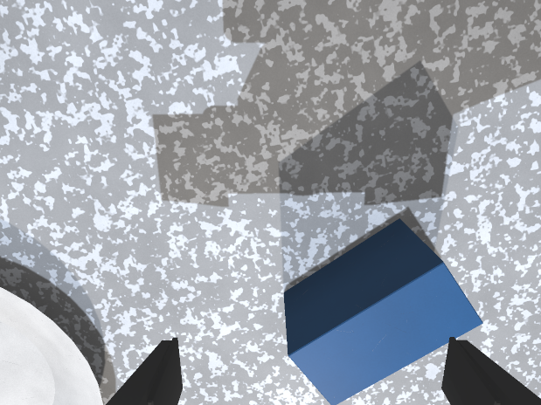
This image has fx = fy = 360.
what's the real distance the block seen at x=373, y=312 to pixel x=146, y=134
0.150m

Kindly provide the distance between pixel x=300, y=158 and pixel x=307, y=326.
0.090m

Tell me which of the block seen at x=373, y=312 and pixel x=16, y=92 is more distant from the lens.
pixel x=16, y=92

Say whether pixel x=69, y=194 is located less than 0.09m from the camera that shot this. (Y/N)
N

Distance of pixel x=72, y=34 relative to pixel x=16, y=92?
0.045m

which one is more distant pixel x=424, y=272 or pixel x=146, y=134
pixel x=146, y=134

